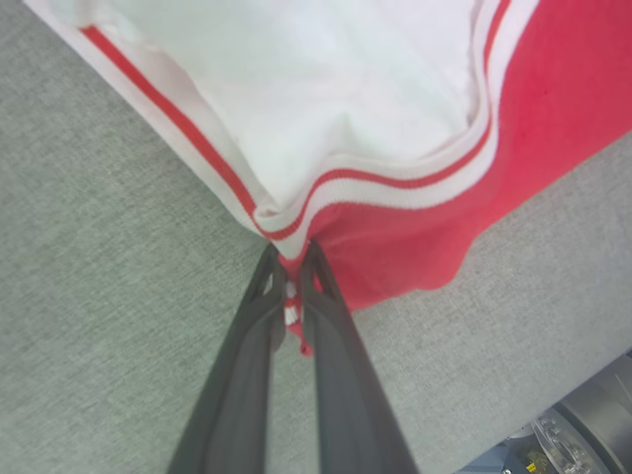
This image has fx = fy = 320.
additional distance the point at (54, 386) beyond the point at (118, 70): 2.2 cm
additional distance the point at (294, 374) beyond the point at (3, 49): 4.1 cm
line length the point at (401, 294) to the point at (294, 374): 5.1 cm
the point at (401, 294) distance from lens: 12.4 cm
